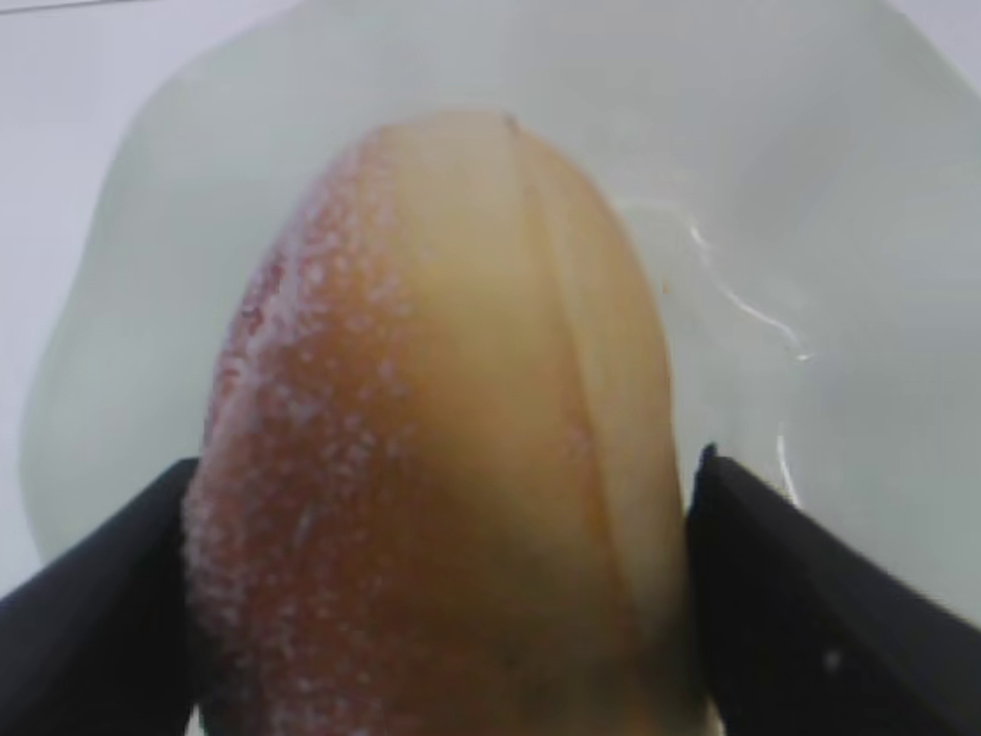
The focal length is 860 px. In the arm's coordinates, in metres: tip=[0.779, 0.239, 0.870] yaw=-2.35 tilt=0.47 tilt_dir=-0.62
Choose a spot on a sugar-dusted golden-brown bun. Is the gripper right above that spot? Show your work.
Sugar-dusted golden-brown bun: at (447, 443)
Going straight down, the gripper lands at: (455, 519)
Error right in the image ≈ 0.001 m
Error up in the image ≈ 0.013 m
Image right, in the arm's axes = (cos(yaw), sin(yaw)) = (cos(-2.35), sin(-2.35)) = (-0.703, -0.711)
Image up, in the arm's axes = (-sin(yaw), cos(yaw)) = (0.711, -0.703)
Move = error right × image right + error up × image up = 0.001 × (-0.703, -0.711) + 0.013 × (0.711, -0.703) = (0.009, -0.010) m
New position = tip + move = (0.779, 0.239) + (0.009, -0.010) = (0.788, 0.229) m
Distance to move = √(0.009² + (-0.010)²) = 0.013 m
Lined up (within 0.02 m)? 0.013 < 0.02, so yes
